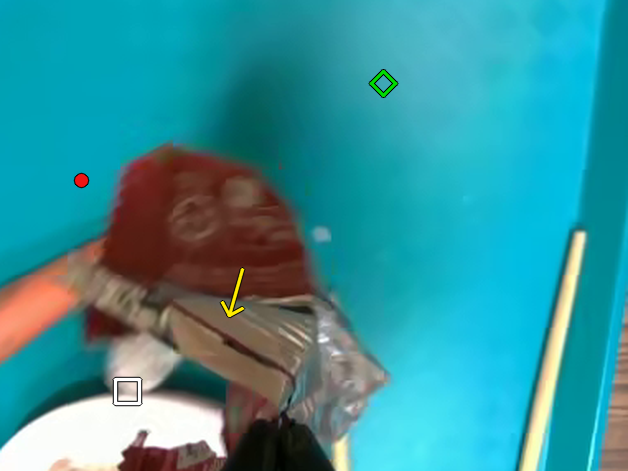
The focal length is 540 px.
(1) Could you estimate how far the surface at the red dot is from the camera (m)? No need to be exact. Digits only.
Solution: 0.23
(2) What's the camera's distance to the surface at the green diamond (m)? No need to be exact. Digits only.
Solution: 0.21
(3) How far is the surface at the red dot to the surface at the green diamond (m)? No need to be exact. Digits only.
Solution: 0.13
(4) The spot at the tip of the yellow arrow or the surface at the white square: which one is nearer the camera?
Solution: spot at the tip of the yellow arrow
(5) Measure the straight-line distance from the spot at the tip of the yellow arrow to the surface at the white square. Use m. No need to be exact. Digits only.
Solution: 0.15
